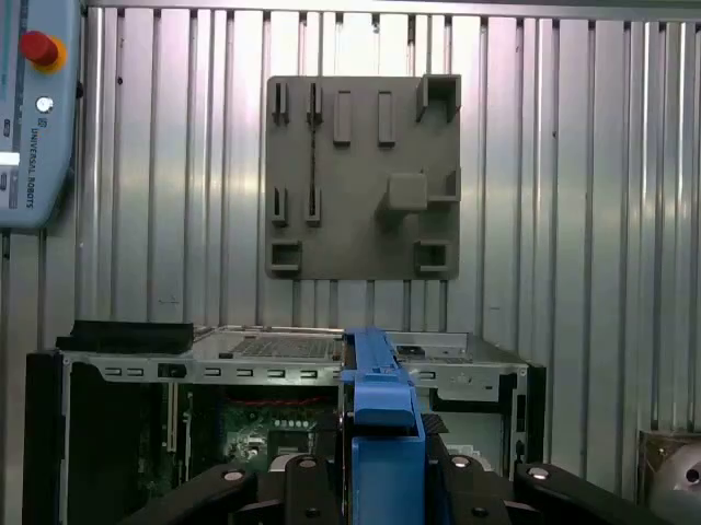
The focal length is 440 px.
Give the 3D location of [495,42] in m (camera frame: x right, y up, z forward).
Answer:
(0.164, 0.250, 0.478)

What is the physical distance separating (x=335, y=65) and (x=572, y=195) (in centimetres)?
29.8

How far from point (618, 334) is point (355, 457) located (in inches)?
18.20

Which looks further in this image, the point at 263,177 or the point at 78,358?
the point at 263,177

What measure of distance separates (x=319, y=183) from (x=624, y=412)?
0.422 meters

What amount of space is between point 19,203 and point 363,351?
426 millimetres

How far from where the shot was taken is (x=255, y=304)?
0.474 meters

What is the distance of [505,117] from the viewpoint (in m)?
0.478

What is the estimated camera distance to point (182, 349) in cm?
32.0

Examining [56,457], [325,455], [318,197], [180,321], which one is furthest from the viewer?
[180,321]

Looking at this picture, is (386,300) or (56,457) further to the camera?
(386,300)

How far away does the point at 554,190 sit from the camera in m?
0.479

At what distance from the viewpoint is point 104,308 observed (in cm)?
47.3

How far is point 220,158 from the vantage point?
0.474m

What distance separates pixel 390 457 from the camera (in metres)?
0.125

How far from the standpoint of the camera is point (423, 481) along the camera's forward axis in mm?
123

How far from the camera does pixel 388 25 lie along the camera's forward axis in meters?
0.477

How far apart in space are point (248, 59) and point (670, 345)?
0.565m

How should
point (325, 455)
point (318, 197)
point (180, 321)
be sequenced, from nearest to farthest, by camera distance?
1. point (325, 455)
2. point (318, 197)
3. point (180, 321)

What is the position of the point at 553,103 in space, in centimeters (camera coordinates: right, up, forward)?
(23.0, 18.4, 48.2)

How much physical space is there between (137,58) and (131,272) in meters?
0.236

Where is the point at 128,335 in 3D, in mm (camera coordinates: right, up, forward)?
(-164, -51, 324)

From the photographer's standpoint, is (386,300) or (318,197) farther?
(386,300)
